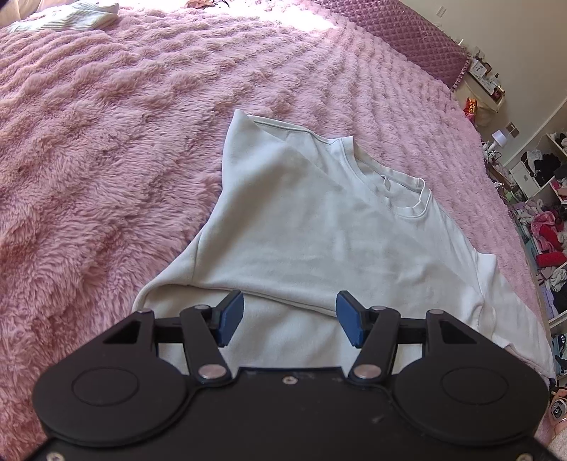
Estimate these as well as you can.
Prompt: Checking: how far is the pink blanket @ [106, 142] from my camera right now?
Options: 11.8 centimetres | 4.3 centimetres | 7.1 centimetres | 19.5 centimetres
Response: 19.5 centimetres

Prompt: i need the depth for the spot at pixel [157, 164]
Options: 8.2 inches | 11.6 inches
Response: 8.2 inches

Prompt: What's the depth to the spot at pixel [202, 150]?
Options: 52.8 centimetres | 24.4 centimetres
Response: 24.4 centimetres

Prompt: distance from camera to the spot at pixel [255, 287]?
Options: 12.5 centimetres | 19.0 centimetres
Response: 19.0 centimetres

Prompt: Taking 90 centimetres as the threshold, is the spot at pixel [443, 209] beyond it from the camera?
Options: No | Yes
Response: No

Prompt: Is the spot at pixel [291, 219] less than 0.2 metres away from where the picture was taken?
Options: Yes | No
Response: No

